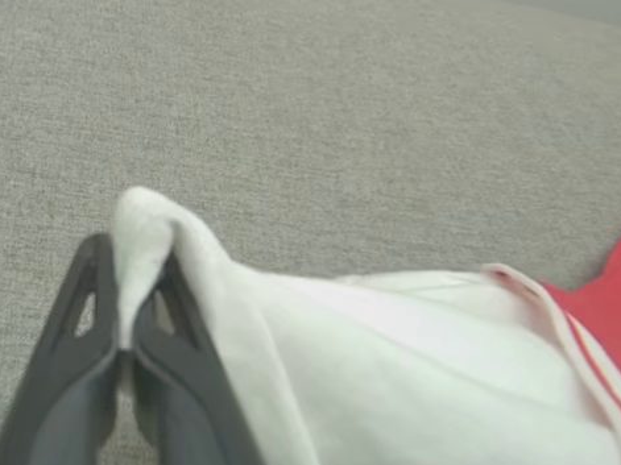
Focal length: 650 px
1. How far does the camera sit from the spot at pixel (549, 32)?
0.453 meters.
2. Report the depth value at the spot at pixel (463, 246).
0.252 meters.
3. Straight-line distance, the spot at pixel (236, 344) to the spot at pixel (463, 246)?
0.167 meters.
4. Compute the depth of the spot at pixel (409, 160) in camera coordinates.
0.277 meters.
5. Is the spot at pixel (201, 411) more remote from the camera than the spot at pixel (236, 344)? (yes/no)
No.
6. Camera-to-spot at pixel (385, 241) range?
0.239 meters.
